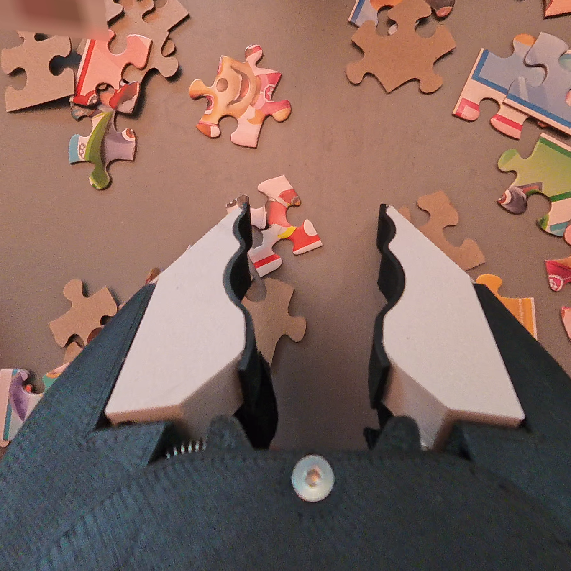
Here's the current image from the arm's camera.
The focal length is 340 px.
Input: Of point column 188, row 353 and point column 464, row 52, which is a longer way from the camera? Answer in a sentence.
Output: Checking point column 188, row 353 against point column 464, row 52, the farther from the camera turns out to be point column 464, row 52.
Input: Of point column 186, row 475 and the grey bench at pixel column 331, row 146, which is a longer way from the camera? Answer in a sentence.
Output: Checking point column 186, row 475 against the grey bench at pixel column 331, row 146, the farther from the camera turns out to be the grey bench at pixel column 331, row 146.
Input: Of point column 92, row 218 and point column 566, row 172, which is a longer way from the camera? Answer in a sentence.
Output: Checking point column 92, row 218 against point column 566, row 172, the farther from the camera turns out to be point column 92, row 218.
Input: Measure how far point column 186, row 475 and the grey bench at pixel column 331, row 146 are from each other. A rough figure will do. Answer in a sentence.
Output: The distance from point column 186, row 475 to the grey bench at pixel column 331, row 146 is 14 cm.
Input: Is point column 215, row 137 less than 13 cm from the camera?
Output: Nope.
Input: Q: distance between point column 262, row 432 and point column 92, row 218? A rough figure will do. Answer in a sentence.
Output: In the real scene, point column 262, row 432 and point column 92, row 218 are separated by 13 cm, point to point.
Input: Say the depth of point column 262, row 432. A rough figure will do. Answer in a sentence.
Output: From the lens, point column 262, row 432 is about 16 cm away.
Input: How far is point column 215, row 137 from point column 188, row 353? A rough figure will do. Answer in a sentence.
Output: The straight-line distance between point column 215, row 137 and point column 188, row 353 is 12 cm.
